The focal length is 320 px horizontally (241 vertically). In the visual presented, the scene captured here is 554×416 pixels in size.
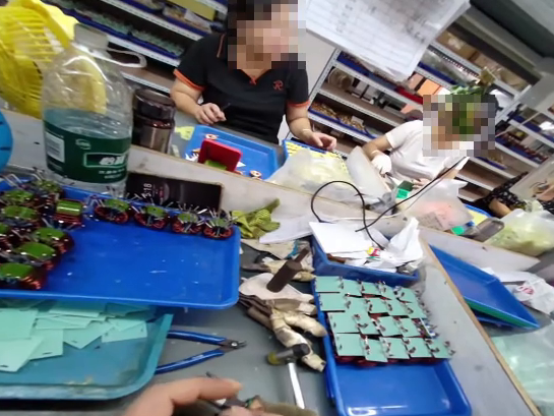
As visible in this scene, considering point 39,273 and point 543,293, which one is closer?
point 39,273

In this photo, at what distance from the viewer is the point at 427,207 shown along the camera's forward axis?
82.9cm

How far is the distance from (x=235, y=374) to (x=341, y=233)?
0.412 metres

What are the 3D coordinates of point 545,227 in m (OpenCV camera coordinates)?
(0.882, 0.075, 0.954)

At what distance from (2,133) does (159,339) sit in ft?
1.317

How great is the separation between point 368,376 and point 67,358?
40.3cm

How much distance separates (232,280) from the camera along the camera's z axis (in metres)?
0.470

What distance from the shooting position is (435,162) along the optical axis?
149.3 centimetres

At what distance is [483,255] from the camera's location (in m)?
0.879

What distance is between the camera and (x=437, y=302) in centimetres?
58.1

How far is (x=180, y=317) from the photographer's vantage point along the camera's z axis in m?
0.464

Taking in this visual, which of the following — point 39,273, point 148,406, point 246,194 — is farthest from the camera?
point 246,194

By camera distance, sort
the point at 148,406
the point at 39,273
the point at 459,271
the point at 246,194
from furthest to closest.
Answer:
1. the point at 459,271
2. the point at 246,194
3. the point at 39,273
4. the point at 148,406

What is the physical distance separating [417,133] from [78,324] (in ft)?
4.828

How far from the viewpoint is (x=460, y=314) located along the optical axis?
515 millimetres

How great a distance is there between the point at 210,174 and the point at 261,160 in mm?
443

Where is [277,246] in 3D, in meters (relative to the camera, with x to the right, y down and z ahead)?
(0.002, 0.106, 0.660)

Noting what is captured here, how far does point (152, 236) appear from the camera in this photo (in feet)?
1.785

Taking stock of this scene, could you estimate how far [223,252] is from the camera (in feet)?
1.791

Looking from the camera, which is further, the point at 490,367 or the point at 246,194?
the point at 246,194

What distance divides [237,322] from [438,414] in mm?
378

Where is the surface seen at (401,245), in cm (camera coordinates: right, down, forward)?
(28.7, 11.2, 70.3)

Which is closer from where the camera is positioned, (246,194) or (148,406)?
(148,406)
